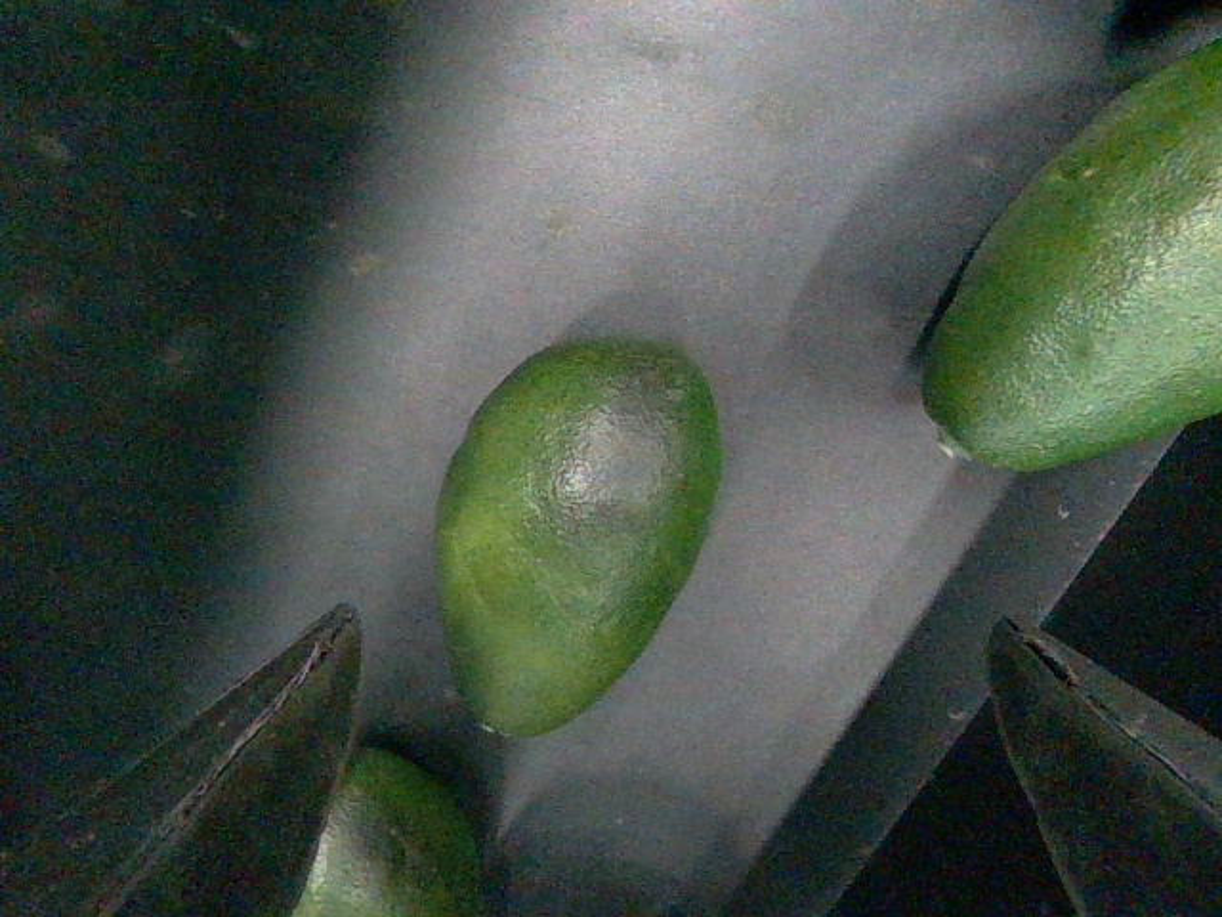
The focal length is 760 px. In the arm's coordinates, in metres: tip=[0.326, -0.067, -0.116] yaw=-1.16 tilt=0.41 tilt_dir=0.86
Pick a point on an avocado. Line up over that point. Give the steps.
Avocado: pixel (579, 528)
Spot straight below the gripper: (697, 545)
Gap right in the picture: about -0.021 m
Gap up in the picture: about 0.005 m
Picture right, in the arm's axes = (cos(yaw), sin(yaw)) = (cos(-1.16), sin(-1.16)) = (0.399, -0.917)
Picture up, in the arm's axes = (-sin(yaw), cos(yaw)) = (0.917, 0.399)
Move = gap right * picture right + gap up * picture up = -0.021 * (0.399, -0.917) + 0.005 * (0.917, 0.399) = (-0.004, 0.021) m
New position = tip + move = (0.326, -0.067) + (-0.004, 0.021) = (0.322, -0.046) m
Length of the move = sqrt((-0.004)^2 + 0.021^2) = 0.021 m
Already lined up (within 0.02 m)? 0.021 >= 0.02, so no
